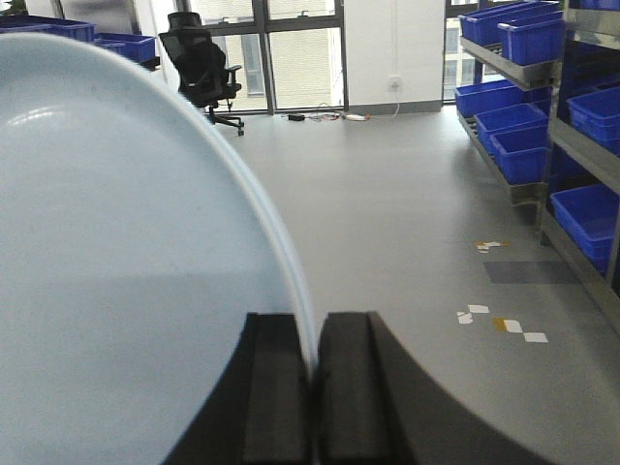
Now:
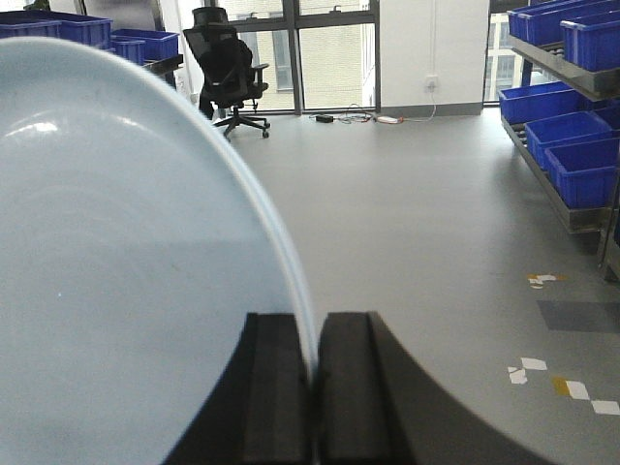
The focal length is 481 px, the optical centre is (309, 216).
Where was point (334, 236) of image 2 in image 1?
[309, 218]
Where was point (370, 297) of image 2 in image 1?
[342, 266]
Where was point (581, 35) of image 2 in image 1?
[513, 35]
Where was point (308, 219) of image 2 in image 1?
[284, 205]
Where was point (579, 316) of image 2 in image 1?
[518, 272]
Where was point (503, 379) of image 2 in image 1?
[452, 321]
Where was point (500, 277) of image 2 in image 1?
[453, 245]
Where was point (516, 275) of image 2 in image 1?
[467, 243]
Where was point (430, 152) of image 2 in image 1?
[394, 145]
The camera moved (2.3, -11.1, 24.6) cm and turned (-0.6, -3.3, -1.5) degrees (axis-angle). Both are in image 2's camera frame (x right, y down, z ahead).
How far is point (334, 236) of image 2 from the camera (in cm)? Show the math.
In image 1: (309, 218)
Lens distortion: small
Without the rotation = (309, 218) rotated by (0.6, 3.3, 1.5) degrees = (337, 213)
Disparity in y = 213 - 236 = -23 px
Pixels from centre = 213 - 216 = -3 px
Depth = (focal length * move down - pixels from centre * move ahead) / disparity = (481 * (-11.1) - (-3) * 24.6) / (-23) = (-5339.1 - (-73.8)) / (-23) = -5265.3 / (-23) = 228.9 cm
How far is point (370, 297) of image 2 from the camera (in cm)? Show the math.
In image 1: (342, 266)
Lens distortion: small
Without the rotation = (342, 266) rotated by (0.6, 3.3, 1.5) degrees = (369, 262)
Disparity in y = 262 - 297 = -35 px
Pixels from centre = 262 - 216 = 46 px
Depth = (focal length * move down - pixels from centre * move ahead) / disparity = (481 * (-11.1) - 46 * 24.6) / (-35) = (-5339.1 - 1131.6) / (-35) = -6470.7 / (-35) = 184.9 cm
